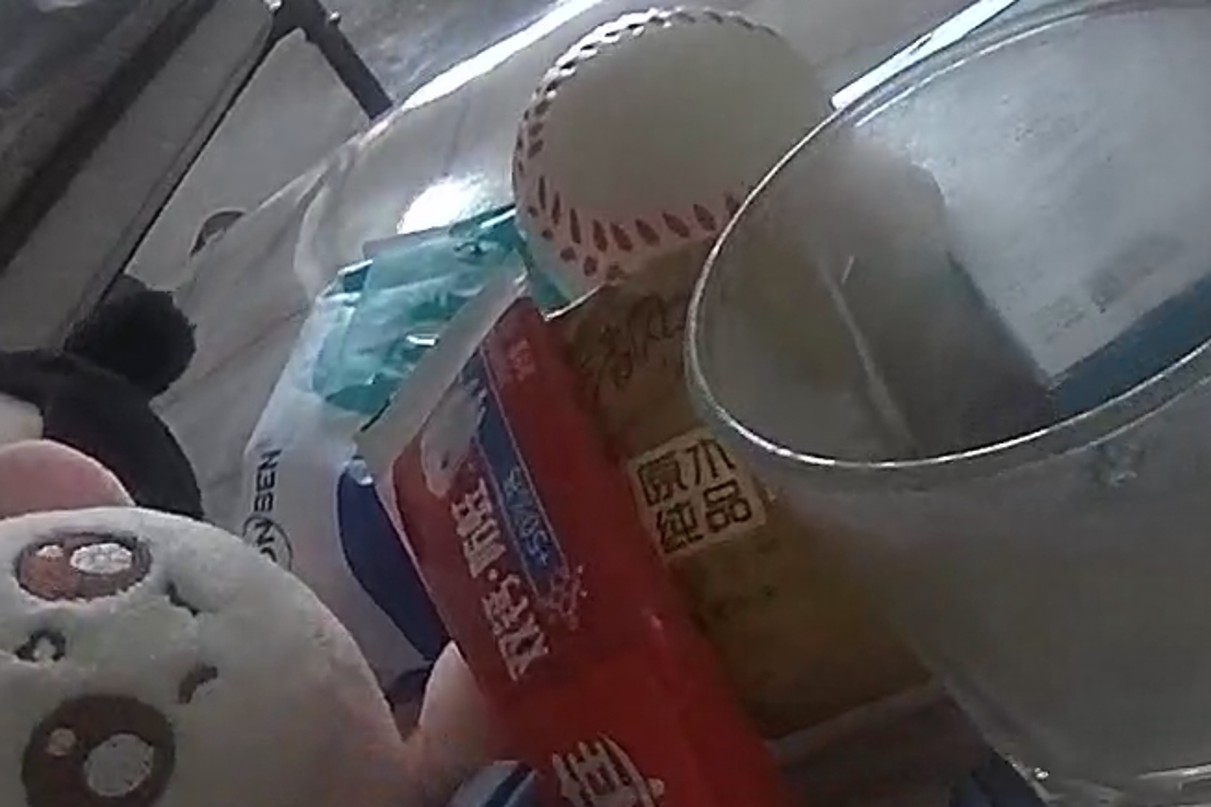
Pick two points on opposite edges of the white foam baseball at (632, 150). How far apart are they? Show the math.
Physical size ≈ 5.2 cm
Edges: (532, 250), (758, 25)
Apparent size = √((758 - 532)² + (250 - 25)²) = 319 px
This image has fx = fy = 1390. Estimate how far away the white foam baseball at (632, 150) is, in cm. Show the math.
Depth = focal length × physical size / apparent size = 1390 × 5.2 / 319 = 22.7 cm
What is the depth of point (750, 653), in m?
0.174
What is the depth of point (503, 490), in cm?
18.2
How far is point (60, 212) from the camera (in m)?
1.112
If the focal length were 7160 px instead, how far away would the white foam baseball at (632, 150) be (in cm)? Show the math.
Depth = focal length × physical size / apparent size = 7160 × 5.2 / 319 = 116.7 cm
